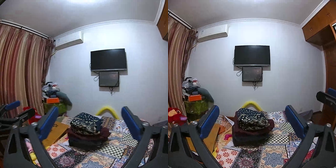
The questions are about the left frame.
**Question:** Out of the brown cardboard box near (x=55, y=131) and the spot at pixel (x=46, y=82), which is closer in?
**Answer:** the brown cardboard box near (x=55, y=131)

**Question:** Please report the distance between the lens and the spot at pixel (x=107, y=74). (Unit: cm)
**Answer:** approximately 145.6 cm

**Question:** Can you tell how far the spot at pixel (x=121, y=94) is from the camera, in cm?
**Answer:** approximately 141.0 cm

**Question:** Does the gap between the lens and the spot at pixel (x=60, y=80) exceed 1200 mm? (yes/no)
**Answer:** yes

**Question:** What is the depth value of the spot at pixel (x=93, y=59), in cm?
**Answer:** approximately 159.5 cm

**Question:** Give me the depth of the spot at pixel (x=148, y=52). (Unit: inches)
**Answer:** approximately 44.2 in

